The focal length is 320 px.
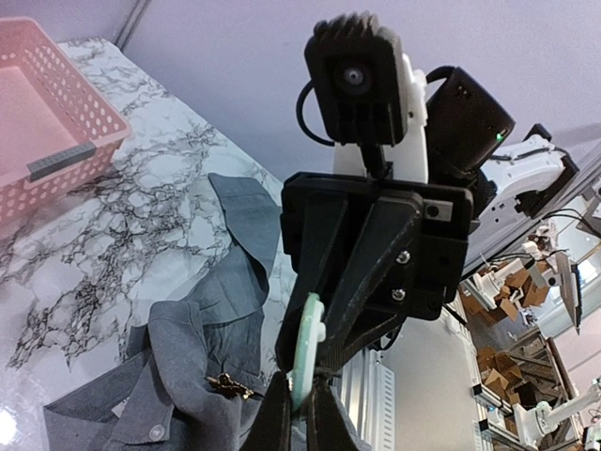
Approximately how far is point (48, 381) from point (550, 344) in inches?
129.48

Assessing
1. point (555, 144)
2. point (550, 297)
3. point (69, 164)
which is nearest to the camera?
point (69, 164)

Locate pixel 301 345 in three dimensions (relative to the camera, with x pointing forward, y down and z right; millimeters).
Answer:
(84, 34, 1)

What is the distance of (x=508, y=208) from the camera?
0.407 m

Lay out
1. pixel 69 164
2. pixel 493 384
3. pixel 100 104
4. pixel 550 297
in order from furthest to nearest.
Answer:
pixel 550 297
pixel 493 384
pixel 100 104
pixel 69 164

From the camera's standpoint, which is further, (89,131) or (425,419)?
(425,419)

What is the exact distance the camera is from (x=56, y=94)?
12.87 inches

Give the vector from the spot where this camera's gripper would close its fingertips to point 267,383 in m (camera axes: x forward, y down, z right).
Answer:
(0.237, 0.132, -0.035)

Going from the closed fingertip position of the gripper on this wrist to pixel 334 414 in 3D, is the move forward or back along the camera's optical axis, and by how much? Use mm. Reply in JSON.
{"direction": "back", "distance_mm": 25}

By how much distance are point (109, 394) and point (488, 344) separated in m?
3.982

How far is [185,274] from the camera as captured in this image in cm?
35.8

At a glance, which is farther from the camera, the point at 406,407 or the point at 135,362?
the point at 406,407

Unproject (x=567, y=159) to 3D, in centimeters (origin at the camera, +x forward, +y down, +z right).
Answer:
(31.7, -8.2, 35.9)

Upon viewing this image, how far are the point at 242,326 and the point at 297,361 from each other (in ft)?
0.981

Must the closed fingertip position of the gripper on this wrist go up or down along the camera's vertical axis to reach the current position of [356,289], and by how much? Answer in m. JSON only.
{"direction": "up", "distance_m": 0.028}

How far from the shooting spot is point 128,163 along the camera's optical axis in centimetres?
39.8

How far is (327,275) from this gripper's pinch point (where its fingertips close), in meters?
0.045

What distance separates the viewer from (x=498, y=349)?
3.214 meters

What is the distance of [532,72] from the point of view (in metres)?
0.489

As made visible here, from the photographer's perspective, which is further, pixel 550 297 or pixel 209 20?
pixel 550 297

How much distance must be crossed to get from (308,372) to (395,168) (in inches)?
4.22

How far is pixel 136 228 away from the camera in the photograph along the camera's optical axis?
34.6cm

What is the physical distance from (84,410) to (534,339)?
3675 mm

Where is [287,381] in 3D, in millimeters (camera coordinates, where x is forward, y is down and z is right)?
(86, 47, -3)

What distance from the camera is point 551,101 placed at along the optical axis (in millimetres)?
504

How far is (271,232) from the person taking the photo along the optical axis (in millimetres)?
497

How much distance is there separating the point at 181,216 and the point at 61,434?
0.306 meters
